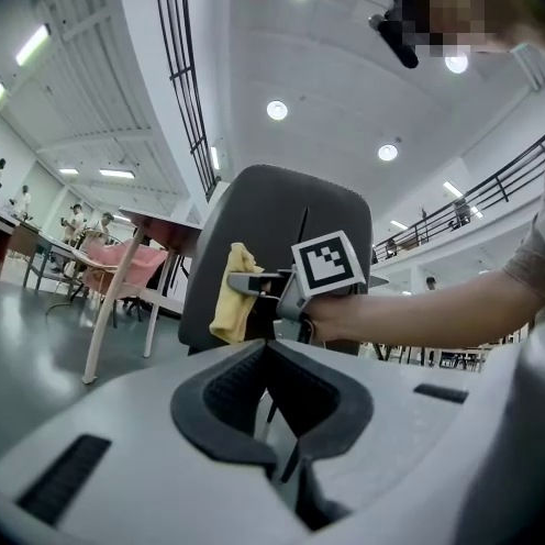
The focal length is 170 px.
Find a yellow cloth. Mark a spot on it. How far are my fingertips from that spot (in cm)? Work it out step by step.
Where the fingertips would meet: pixel (277, 337), depth: about 11.0 cm
Yellow cloth: pixel (234, 306), depth: about 24.5 cm
Forward = object depth - fingertip depth = 24.5 - 11.0 = 13.5 cm
Right of the fingertips: about -5.6 cm
Down from the fingertips: about 1.4 cm
Distance = sqrt(forward^2 + right^2 + down^2) = sqrt(13.5^2 + (-5.6)^2 + 1.4^2) = 14.7 cm
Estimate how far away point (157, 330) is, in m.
1.478
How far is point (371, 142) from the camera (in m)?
3.906
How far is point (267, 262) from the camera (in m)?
0.305
